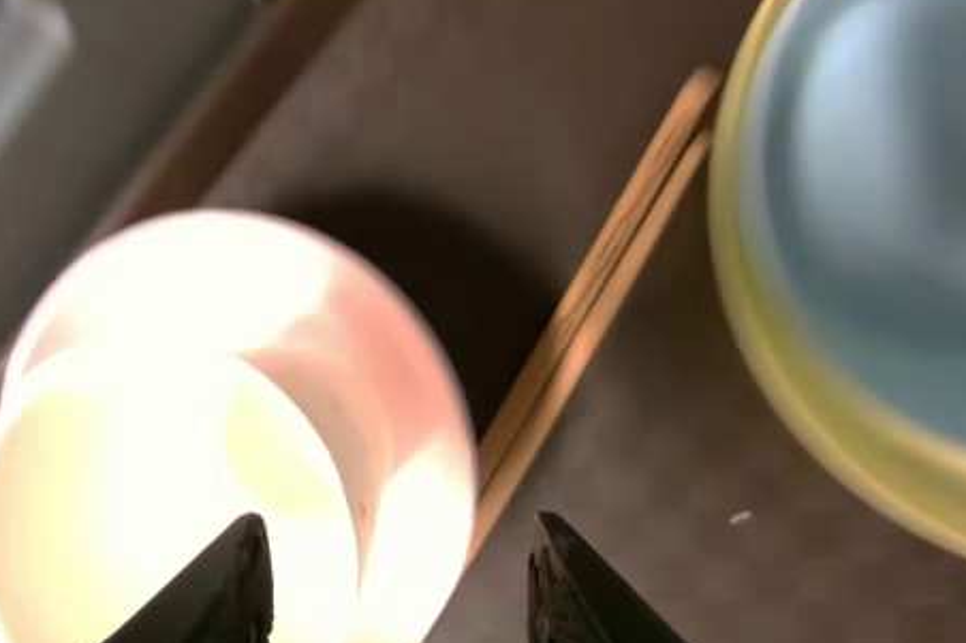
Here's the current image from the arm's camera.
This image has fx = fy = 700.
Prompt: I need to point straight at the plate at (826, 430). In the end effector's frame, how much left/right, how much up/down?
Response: Right by 108 millimetres / down by 26 millimetres

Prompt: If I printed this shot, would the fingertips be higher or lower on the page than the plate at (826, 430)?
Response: Lower

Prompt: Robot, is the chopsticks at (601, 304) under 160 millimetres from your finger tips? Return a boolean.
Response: True

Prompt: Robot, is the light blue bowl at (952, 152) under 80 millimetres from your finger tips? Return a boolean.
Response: False

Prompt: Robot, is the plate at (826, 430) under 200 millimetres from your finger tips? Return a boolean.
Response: True

